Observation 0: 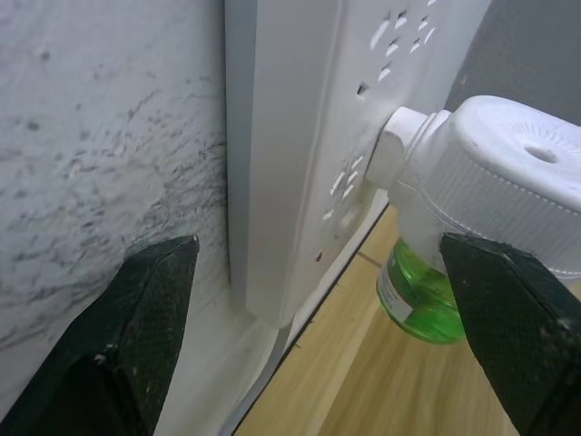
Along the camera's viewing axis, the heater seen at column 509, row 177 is 9 cm out.
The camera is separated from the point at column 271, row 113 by 9 cm.
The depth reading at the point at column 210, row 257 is 12 cm.
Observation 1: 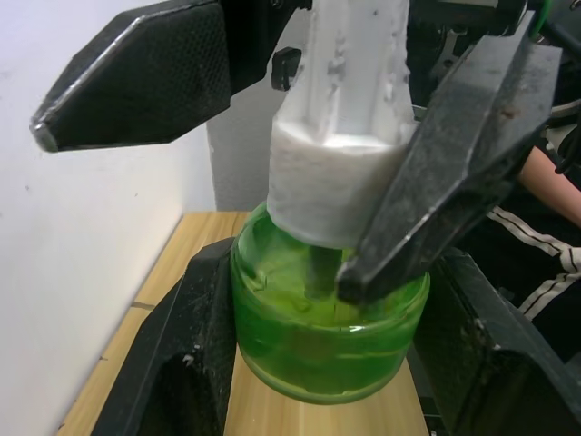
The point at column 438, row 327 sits 7 cm from the camera.
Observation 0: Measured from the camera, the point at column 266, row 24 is 7 cm away.
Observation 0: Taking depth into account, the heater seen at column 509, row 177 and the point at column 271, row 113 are 6 cm apart.
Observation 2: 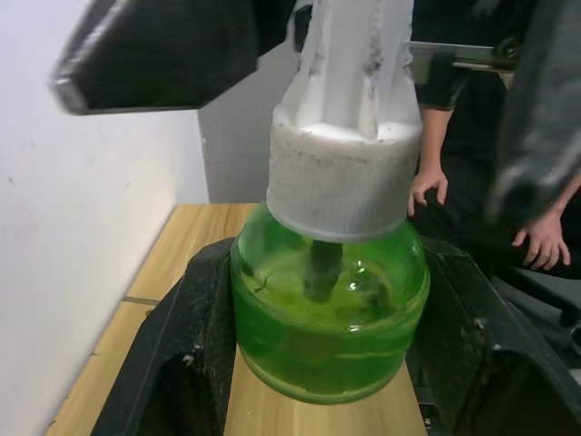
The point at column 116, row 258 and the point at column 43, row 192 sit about 13 cm from each other.
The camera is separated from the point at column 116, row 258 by 39 cm.
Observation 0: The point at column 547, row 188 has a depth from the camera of 9 cm.
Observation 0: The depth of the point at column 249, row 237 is 12 cm.
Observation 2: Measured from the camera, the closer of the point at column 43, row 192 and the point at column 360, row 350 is the point at column 360, row 350.
